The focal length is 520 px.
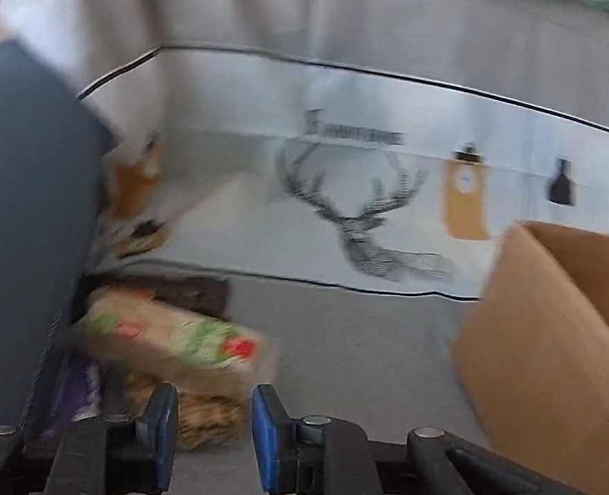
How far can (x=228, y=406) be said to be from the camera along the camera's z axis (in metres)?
0.28

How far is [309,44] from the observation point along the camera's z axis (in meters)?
0.55

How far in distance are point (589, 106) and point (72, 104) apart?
67.8 centimetres

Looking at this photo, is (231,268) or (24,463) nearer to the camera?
(24,463)

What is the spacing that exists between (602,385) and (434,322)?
207 millimetres

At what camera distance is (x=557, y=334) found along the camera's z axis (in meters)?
0.29

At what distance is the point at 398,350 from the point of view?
0.40 metres

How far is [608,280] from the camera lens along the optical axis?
1.333ft

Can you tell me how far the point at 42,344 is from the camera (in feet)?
0.81

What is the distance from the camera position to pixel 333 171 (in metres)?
0.60

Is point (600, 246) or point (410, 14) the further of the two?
point (410, 14)

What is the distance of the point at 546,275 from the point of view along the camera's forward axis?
0.31m

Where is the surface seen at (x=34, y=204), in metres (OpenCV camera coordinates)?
(-0.144, -0.025, 0.251)

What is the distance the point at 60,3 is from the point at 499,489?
1.609ft

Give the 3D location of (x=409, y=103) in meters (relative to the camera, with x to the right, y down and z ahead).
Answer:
(0.130, -0.172, 0.601)

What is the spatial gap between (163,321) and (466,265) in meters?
0.37

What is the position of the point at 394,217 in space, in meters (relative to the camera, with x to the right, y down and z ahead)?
(0.107, -0.036, 0.606)

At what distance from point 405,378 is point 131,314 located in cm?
20.5

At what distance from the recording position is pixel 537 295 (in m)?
0.32

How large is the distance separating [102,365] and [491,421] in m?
0.27

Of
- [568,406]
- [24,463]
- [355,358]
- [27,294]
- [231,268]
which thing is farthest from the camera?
[231,268]

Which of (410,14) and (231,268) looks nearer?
(231,268)

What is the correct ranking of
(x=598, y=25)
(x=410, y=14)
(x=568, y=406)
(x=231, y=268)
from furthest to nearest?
(x=598, y=25) → (x=410, y=14) → (x=231, y=268) → (x=568, y=406)
